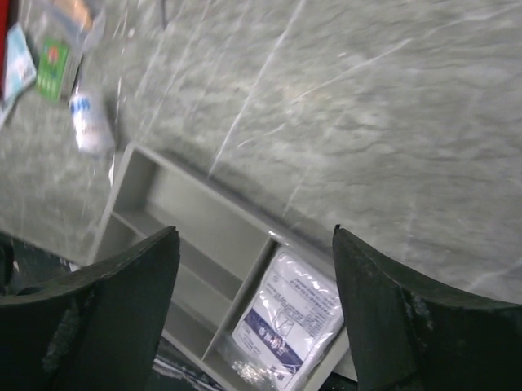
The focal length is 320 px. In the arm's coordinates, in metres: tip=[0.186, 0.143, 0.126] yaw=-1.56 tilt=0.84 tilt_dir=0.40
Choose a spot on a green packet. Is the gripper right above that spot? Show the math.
Green packet: pixel (59, 65)
Spot straight below the gripper: (319, 201)
Offset right in the image ≈ -0.262 m
Offset up in the image ≈ 0.127 m
Image right, in the arm's axes = (cos(yaw), sin(yaw)) = (cos(-1.56), sin(-1.56)) = (0.011, -1.000)
Image up, in the arm's axes = (-sin(yaw), cos(yaw)) = (1.000, 0.011)
Move = offset right × image right + offset up × image up = -0.262 × (0.011, -1.000) + 0.127 × (1.000, 0.011) = (0.124, 0.263) m
Goal = tip + move = (0.186, 0.143) + (0.124, 0.263) = (0.310, 0.406) m
Length of the move = √(0.124² + 0.263²) = 0.291 m
Lined up (within 0.02 m)? 0.291 ≥ 0.02, so no
